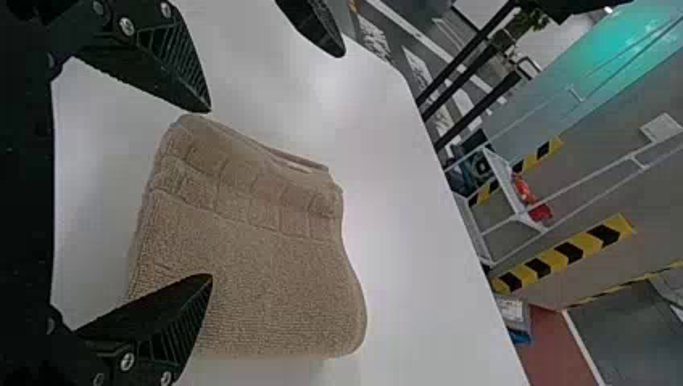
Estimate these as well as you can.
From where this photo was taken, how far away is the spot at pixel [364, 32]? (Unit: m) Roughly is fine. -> ~3.87m
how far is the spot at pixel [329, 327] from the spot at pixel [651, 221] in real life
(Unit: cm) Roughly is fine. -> ~205cm
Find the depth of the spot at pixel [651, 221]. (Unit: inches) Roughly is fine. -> ~66in
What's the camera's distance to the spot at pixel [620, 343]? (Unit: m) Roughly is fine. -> ~2.98m
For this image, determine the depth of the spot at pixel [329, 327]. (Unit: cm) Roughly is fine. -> ~29cm
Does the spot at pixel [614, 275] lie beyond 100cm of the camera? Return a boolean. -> true
